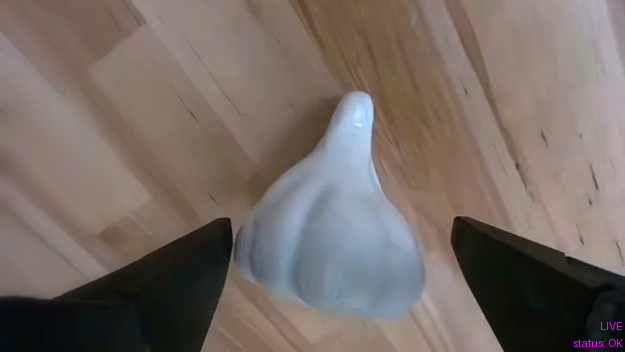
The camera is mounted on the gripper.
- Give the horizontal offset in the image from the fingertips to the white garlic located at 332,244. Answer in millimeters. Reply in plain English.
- Lining my fingers up with the white garlic located at 332,244 takes a sideways move of 6 millimetres left.
